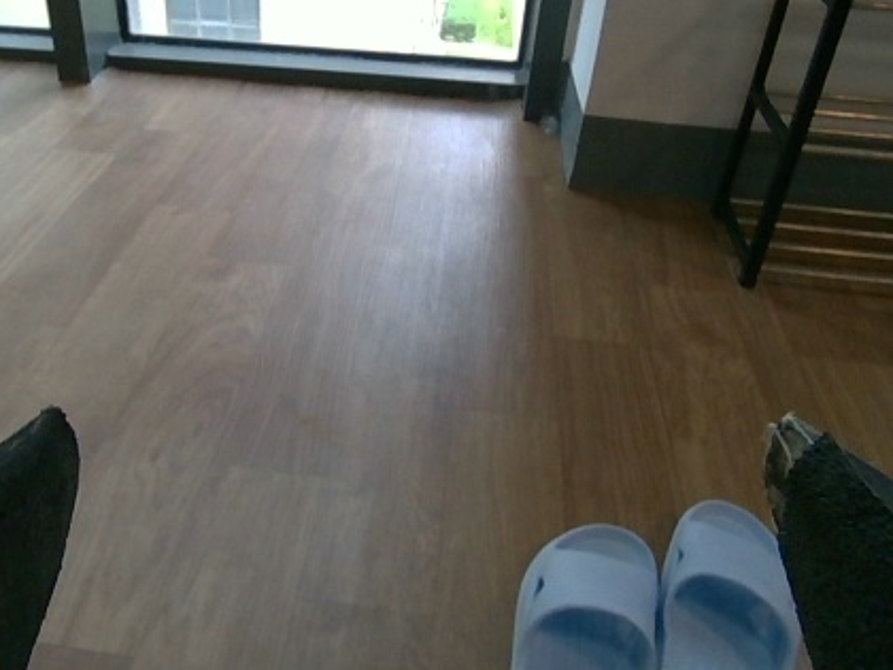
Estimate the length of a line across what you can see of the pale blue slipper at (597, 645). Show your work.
Actual span ≈ 9.3 cm
Opposite edges: (516, 637), (653, 651)
Apparent span = sqrt((653 - 516)^2 + (651 - 637)^2) = 138 px
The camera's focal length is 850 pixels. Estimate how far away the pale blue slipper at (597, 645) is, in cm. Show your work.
Distance = focal length * actual span / apparent span = 850 * 9.3 / 138 = 57.3 cm
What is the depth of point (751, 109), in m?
1.10
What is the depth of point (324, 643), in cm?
62.3
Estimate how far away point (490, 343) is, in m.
0.91
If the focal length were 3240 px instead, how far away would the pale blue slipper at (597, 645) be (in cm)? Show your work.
Distance = focal length * actual span / apparent span = 3240 * 9.3 / 138 = 218.3 cm
